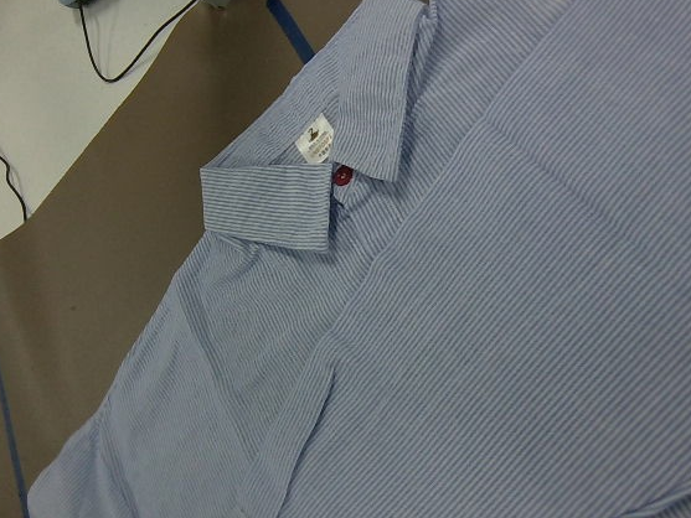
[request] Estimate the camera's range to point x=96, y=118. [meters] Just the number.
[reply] 0.688
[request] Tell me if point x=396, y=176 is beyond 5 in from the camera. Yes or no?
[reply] yes
